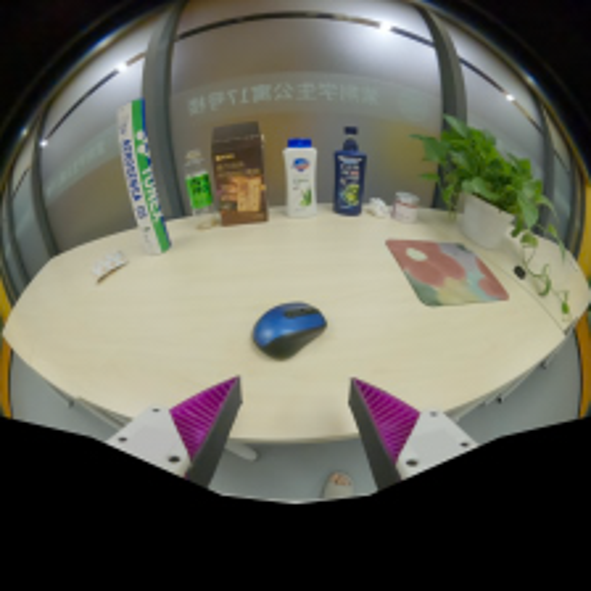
> Before the grasp: does the small dark mouse near <280, 331> fit within a 3 centimeters grip aperture? True or false?
false
> Which has the larger depth value, the leafy green plant near <468, 159> or the small dark mouse near <280, 331>?
the leafy green plant
> Using depth, how far is the leafy green plant near <468, 159> from the small dark mouse near <280, 331> in centimeters?
about 55.1 centimeters
